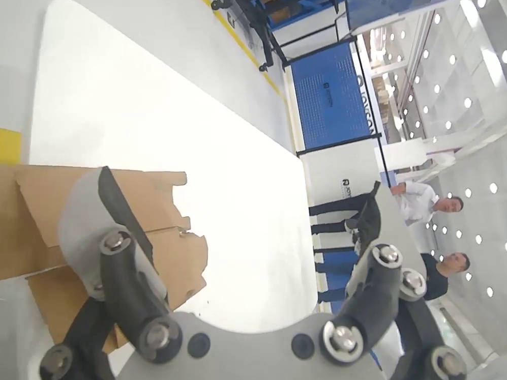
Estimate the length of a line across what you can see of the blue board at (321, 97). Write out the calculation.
Real span ≈ 91.7 cm
Edge pixels: (297, 103), (359, 89)
Span in the image = √((359 − 297)² + (103 − 89)²) = 64 px
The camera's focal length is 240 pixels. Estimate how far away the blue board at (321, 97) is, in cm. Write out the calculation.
Depth = focal length × real span ÷ span in the image = 240 × 91.7 ÷ 64 = 343.9 cm
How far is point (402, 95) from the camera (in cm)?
579.5
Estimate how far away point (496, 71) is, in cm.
362.7
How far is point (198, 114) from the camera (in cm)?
38.7
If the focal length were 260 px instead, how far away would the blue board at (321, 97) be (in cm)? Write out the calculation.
Depth = focal length × real span ÷ span in the image = 260 × 91.7 ÷ 64 = 372.5 cm
